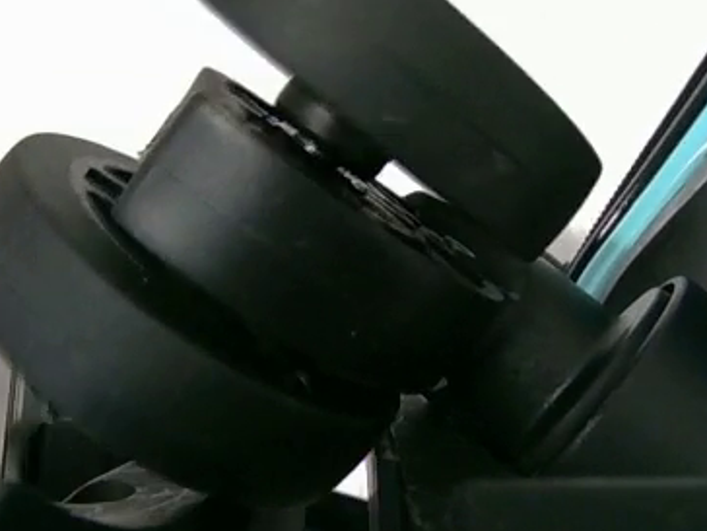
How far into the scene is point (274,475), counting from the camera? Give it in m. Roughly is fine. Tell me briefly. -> The distance between the lens and point (274,475) is 0.08 metres.
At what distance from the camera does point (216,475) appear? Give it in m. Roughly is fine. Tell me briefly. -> The picture puts point (216,475) at a depth of 0.08 metres.
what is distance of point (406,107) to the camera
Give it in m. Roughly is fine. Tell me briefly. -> The z-distance from the camera to point (406,107) is 0.08 metres.
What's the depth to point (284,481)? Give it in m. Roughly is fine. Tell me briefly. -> The camera sees point (284,481) at a depth of 0.08 metres.
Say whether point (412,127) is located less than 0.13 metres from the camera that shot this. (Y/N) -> Y
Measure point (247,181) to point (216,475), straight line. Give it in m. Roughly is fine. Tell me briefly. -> The straight-line distance between point (247,181) and point (216,475) is 0.03 metres.
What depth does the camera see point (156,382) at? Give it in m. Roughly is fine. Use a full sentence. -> Seen from the camera, point (156,382) lies at a depth of 0.07 metres.
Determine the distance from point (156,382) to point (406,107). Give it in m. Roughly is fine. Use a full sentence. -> Taking depth into account, point (156,382) and point (406,107) are 0.04 metres apart.
